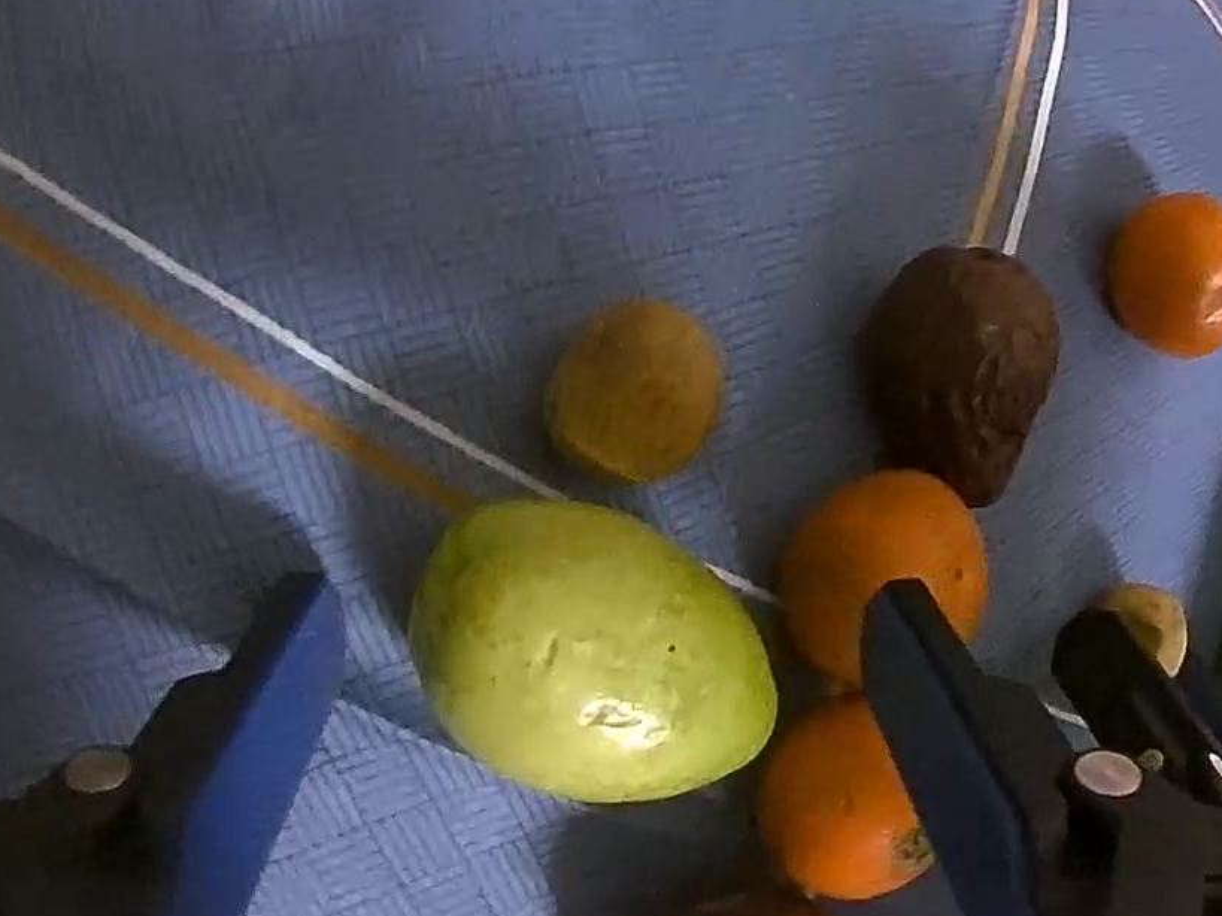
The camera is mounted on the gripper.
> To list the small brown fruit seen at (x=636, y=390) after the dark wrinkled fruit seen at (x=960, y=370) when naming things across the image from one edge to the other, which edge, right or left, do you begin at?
right
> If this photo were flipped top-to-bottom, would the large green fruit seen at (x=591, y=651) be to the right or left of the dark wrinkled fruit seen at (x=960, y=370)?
left
